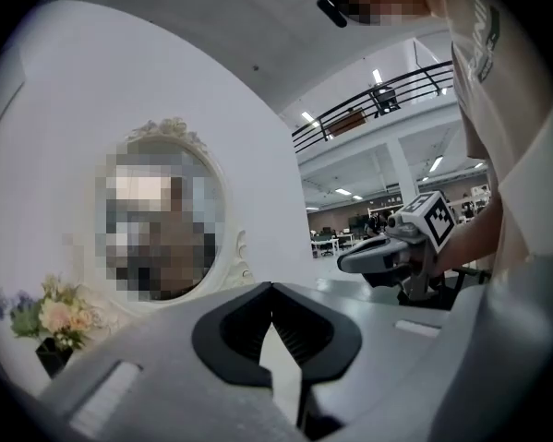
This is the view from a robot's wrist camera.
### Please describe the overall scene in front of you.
You are facing a white wall with an ornate pale-framed mirror and a bunch of flowers beside it. To the right, someone is holding a device with a black-and-white marker on it, and behind that is a large open workspace with ceiling lights. An upper level with a dark railing overlooks the space.

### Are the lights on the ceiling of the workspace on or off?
The ceiling lights in the workspace are on.

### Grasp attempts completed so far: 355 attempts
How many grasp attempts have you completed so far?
I have completed 355 grasp attempts so far.

### How far does the camera sit from point [210, 235]? Report lengths in metres. Roughly is fine. Digits only.
0.5

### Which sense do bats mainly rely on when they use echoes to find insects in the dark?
They mainly rely on hearing, listening for the echoes of their own calls.

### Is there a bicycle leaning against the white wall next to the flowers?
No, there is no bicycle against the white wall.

